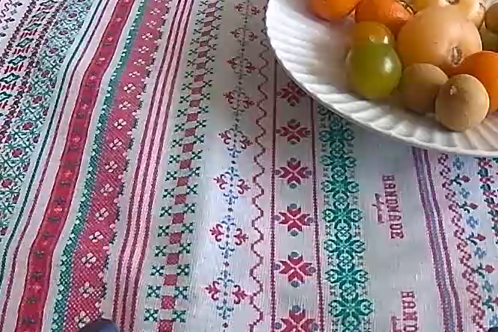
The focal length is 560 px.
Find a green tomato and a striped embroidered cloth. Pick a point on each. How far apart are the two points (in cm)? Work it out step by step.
Green tomato: at (374, 64), depth ≈ 27.2 cm
Striped embroidered cloth: at (12, 158), depth ≈ 29.5 cm
Offset in the image plane ≈ 21.0 cm
Depth offset = 29.5 - 27.2 = 2.3 cm
Distance = √(offset in the image plane² + depth offset²) = √(21.0² + 2.3²) = 21.1 cm
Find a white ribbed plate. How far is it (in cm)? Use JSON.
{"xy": [311, 47], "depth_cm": 30.8}
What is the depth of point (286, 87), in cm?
32.8
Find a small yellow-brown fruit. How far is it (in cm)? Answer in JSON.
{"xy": [460, 105], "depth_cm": 25.5}
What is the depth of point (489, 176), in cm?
29.0
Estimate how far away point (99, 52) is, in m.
0.350
